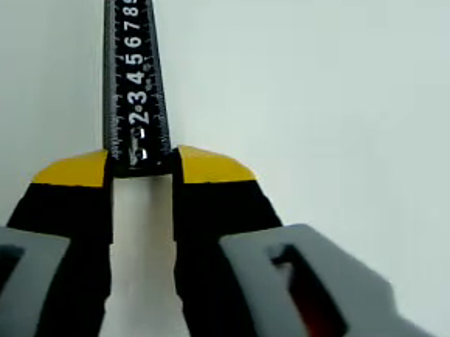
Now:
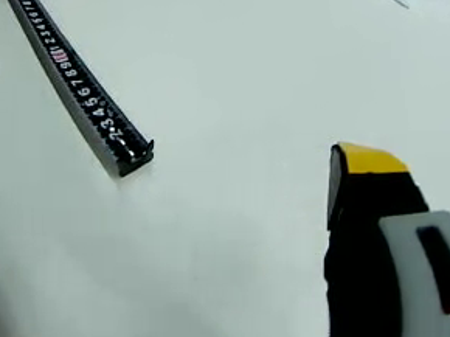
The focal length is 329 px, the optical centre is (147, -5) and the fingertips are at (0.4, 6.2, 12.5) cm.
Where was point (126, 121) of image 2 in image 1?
[161, 106]
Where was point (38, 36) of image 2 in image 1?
out of view
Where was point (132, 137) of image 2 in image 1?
[156, 133]
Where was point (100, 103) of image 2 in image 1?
[143, 65]
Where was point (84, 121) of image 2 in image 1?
[111, 80]
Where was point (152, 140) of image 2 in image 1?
[178, 149]
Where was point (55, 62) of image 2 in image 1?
out of view
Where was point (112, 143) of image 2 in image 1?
[126, 128]
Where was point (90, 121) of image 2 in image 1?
[116, 86]
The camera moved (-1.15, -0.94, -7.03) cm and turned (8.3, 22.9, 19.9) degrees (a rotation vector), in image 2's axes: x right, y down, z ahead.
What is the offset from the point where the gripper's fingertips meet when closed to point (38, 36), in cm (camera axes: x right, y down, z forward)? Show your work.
Same point in image 1: out of view, so can't triangulate
Depth by eye ~ 24.9 cm
Right of the camera ~ -8.6 cm
Down from the camera ~ 3.2 cm
Offset = (right, down, depth) - fingertips = (-8.6, 3.2, 24.9) - (0.4, 6.2, 12.5) = (-9.0, -3.0, 12.4) cm
Would closing now pinch that exact spot? no
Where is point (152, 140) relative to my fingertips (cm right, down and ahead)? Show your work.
Same point in image 1: (178, 149)
Lens distortion: significant, but it mostly cancels in the depth
Without the rotation = (178, 149) rotated by (-8.3, -22.9, -19.9) degrees = (109, 215)
Shift in y = 215 - 140 = 75 px
Pixels from centre = 215 - (-5) = 220 px
Depth = (focal length * move down - pixels from centre * move ahead) / shift = (329 * (-0.94) - 220 * (-7.03)) / 75 = (-309.26 - (-1546.6)) / 75 = 1237.34 / 75 = 16.5 cm
Right of the camera ~ 0.3 cm
Down from the camera ~ 7.8 cm
Offset = (right, down, depth) - fingertips = (0.3, 7.8, 16.5) - (0.4, 6.2, 12.5) = (-0.1, 1.6, 4.0) cm
Would closing now pinch that exact spot? no
